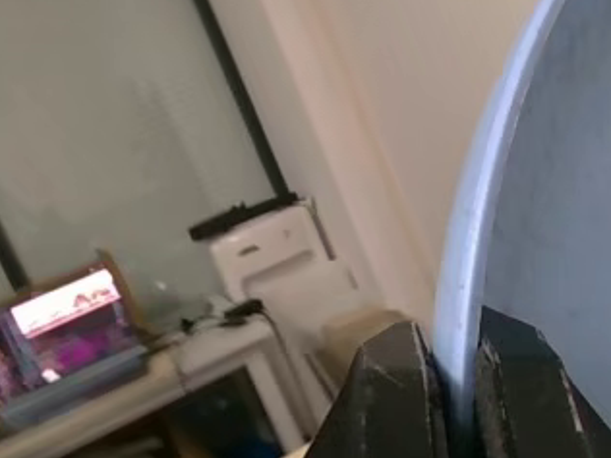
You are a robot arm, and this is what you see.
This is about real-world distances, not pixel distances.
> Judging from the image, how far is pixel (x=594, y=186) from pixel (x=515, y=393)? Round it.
6 cm
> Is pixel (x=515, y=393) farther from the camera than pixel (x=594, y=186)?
no
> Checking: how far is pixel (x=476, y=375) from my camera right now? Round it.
8 cm
